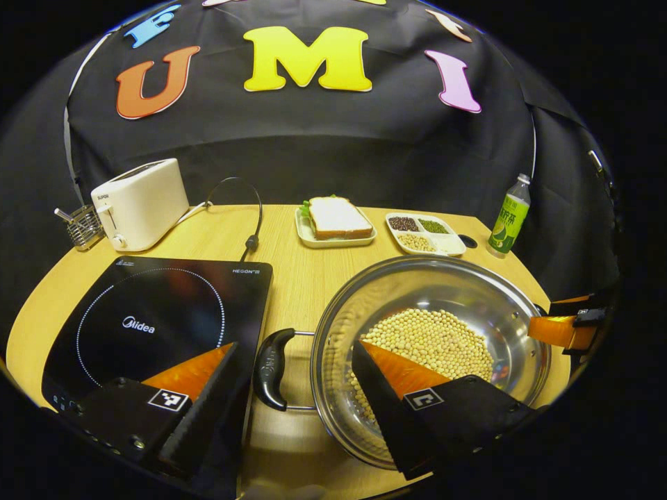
* **farther one between the point at column 294, row 373 and the point at column 263, row 120:** the point at column 263, row 120
* **farther of the point at column 397, row 243 and the point at column 384, row 167:** the point at column 384, row 167
* **closer to camera (the point at column 431, row 397 vs the point at column 242, row 200):** the point at column 431, row 397
* **the point at column 112, row 213 distance to camera:** 231 mm
